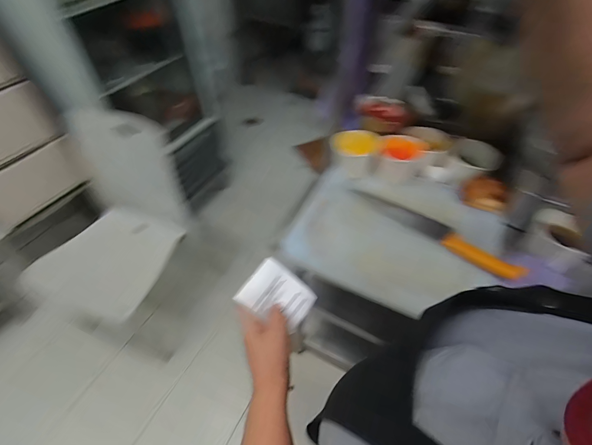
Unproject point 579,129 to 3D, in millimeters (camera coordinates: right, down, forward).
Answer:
(286, -93, 315)

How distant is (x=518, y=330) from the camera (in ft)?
0.870

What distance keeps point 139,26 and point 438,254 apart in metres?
1.278

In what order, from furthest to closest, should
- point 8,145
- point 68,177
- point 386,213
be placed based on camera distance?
point 68,177, point 8,145, point 386,213

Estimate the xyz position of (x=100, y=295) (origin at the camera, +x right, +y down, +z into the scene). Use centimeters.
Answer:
(-76.2, 28.3, 121.8)

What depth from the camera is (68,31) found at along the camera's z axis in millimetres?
910

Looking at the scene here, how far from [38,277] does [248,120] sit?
1.736 meters

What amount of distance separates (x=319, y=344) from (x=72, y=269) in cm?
96.4

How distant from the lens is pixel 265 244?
1.743 meters

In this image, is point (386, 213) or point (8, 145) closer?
point (386, 213)

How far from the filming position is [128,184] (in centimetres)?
113.3

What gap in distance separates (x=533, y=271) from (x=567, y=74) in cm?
43.6

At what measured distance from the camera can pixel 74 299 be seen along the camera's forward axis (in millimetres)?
1178

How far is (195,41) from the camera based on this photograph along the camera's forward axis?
1.257m

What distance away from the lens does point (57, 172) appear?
3.583 feet

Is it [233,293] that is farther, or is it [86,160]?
[233,293]

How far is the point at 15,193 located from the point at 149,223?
0.436 m

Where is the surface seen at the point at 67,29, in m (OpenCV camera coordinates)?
(-0.659, -0.558, 0.903)

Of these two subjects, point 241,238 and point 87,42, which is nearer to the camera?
point 87,42

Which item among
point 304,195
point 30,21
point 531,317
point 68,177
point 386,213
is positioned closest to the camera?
point 531,317

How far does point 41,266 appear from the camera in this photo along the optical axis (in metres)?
1.113

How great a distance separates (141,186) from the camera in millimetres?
1134

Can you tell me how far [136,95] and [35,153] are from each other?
0.544m
